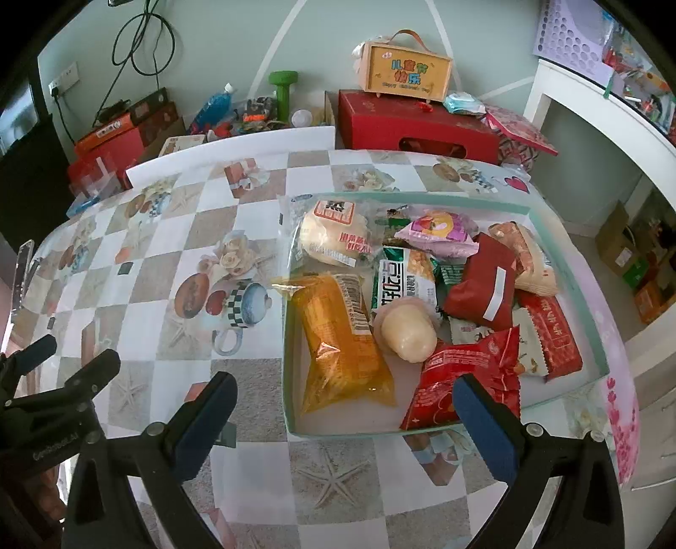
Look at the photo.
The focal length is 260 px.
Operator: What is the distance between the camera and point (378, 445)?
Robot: 6.3 in
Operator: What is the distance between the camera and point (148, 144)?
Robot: 15.4 in
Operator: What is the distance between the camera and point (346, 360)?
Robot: 5.9 in
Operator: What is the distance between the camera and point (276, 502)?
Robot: 5.4 in
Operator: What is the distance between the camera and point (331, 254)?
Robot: 7.8 in
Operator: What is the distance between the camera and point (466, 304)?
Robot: 7.0 in
